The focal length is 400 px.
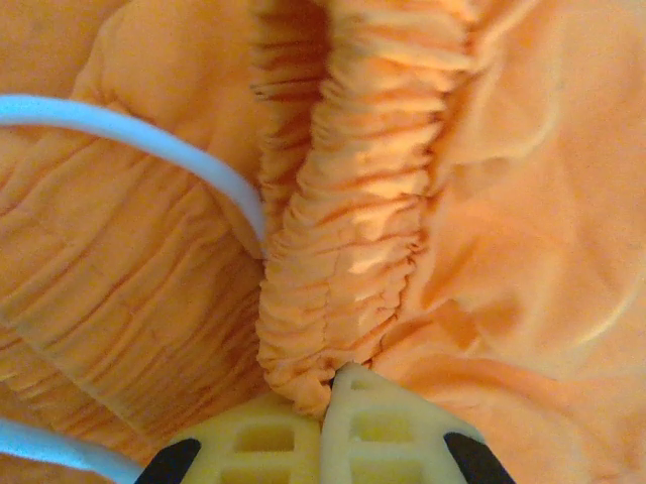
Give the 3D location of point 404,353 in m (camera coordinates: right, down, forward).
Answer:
(0.021, 0.027, 0.097)

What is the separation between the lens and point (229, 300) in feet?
0.305

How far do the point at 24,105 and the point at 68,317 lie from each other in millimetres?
44

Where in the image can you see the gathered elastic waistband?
(353, 203)

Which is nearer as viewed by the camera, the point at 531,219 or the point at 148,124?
the point at 148,124

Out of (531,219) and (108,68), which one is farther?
(531,219)

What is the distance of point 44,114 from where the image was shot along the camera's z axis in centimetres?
7.9

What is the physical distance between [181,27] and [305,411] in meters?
0.081

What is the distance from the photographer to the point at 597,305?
0.349 feet

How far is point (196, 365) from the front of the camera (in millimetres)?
94

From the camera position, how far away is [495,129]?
88mm

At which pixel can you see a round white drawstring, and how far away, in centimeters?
[132, 136], 8.0 centimeters

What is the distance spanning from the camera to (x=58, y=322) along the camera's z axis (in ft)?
0.275

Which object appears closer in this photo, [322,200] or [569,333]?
[322,200]

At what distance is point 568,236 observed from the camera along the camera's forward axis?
10.6 centimetres

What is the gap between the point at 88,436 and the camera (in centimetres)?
9.6

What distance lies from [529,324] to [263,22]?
0.095 m

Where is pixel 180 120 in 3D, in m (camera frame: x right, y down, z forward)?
(-0.030, -0.026, 0.085)

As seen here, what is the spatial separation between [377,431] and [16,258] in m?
0.080
